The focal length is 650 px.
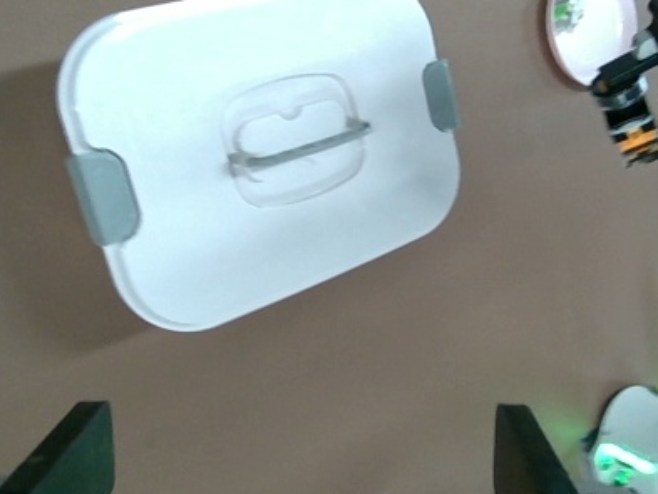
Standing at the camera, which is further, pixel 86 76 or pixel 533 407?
pixel 533 407

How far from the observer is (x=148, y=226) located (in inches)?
18.29

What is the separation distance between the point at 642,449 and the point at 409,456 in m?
0.36

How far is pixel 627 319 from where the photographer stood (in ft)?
3.30

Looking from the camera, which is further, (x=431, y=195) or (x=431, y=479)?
(x=431, y=479)

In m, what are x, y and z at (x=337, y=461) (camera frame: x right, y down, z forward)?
(0.010, 0.241, 0.756)

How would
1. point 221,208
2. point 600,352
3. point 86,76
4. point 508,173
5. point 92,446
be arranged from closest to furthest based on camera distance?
point 92,446 < point 86,76 < point 221,208 < point 508,173 < point 600,352

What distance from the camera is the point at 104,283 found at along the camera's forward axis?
1.984 ft

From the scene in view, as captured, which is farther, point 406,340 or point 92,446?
point 406,340

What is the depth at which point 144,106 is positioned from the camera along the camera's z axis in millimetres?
454

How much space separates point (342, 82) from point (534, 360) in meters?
0.55

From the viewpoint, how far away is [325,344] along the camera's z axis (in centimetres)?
73.1

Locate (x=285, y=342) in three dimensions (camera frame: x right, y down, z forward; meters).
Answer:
(-0.046, 0.101, 0.706)

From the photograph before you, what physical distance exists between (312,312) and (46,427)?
0.917 ft

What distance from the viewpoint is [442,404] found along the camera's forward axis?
0.83 meters

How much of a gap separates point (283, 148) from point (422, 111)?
0.471ft

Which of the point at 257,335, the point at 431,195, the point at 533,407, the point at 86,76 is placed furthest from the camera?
the point at 533,407

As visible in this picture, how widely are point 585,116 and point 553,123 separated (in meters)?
0.07

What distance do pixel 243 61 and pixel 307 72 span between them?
5.6cm

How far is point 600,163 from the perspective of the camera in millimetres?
939

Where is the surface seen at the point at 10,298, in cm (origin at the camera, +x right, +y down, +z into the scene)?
(-27.3, 4.4, 56.6)

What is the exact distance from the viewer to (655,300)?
1040 mm

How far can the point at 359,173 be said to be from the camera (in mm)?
552
